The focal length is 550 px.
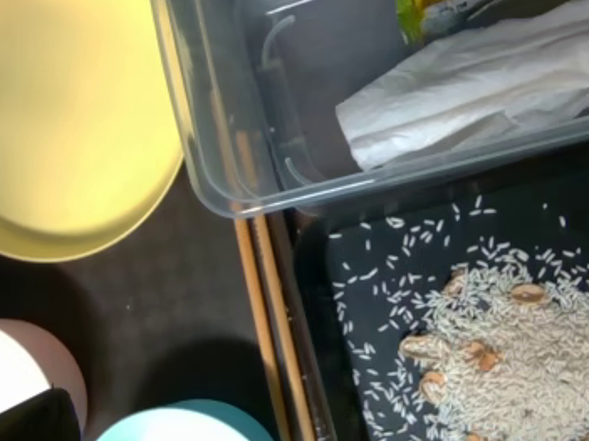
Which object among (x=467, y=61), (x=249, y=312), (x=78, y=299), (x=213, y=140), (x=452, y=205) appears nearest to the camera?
(x=213, y=140)

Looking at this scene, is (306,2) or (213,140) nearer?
(213,140)

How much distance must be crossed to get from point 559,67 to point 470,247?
0.333 feet

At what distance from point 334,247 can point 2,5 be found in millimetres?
255

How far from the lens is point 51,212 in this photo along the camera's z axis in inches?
13.83

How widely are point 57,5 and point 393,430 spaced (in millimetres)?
324

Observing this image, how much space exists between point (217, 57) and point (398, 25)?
10.5cm

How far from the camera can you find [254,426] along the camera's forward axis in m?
0.306

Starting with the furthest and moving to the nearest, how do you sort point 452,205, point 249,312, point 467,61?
point 249,312
point 452,205
point 467,61

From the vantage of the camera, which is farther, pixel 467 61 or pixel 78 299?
pixel 78 299

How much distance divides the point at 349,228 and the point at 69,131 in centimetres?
18.3

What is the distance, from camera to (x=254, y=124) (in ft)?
0.975

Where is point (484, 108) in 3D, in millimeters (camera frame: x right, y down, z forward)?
(94, -56, 266)

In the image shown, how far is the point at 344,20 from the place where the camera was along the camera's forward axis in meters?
0.305

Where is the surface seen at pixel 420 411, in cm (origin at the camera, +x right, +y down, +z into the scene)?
(7.2, 10.9, 30.2)

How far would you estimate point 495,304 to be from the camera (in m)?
0.290

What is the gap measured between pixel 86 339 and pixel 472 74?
275 mm

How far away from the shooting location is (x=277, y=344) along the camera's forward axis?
32.0cm

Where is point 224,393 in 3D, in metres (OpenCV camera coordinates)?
(-0.042, 0.104, 0.329)

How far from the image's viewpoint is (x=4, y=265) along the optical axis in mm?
360

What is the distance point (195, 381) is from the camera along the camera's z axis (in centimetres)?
33.3

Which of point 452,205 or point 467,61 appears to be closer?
point 467,61

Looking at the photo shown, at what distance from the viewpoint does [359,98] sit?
0.276 m
